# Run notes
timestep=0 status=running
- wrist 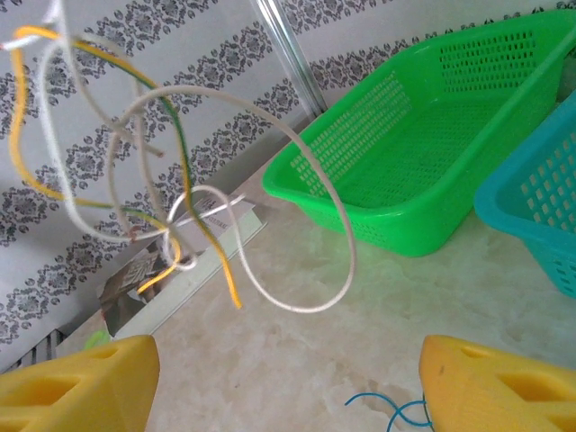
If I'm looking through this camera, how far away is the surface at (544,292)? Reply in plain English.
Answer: Its depth is about 0.280 metres.
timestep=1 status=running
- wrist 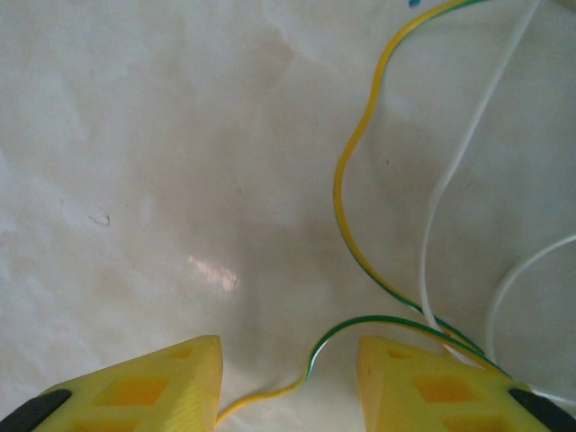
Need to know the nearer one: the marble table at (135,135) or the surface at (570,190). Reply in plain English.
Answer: I'd say the surface at (570,190).
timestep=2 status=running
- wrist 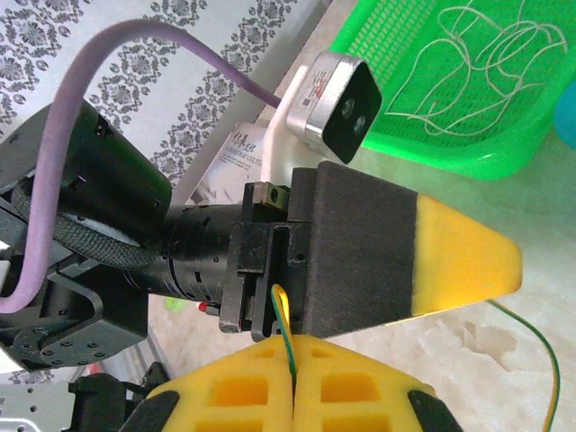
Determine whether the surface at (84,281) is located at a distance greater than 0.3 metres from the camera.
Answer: No.
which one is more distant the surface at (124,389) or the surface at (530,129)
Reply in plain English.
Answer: I'd go with the surface at (124,389).
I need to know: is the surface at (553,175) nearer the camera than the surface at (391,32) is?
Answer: Yes.
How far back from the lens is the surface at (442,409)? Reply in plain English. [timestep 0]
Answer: Approximately 0.083 metres.
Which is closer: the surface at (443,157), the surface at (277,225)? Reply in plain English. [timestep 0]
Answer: Pretty sure it's the surface at (443,157).
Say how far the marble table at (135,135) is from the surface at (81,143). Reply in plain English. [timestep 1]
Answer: Around 0.020 metres.
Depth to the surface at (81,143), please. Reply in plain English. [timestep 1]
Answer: Close to 0.108 metres.
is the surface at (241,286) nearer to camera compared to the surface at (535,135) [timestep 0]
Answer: No.
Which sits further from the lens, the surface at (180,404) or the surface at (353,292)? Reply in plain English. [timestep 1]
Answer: It would be the surface at (353,292).
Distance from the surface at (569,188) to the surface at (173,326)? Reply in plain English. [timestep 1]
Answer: My estimate is 0.111 metres.
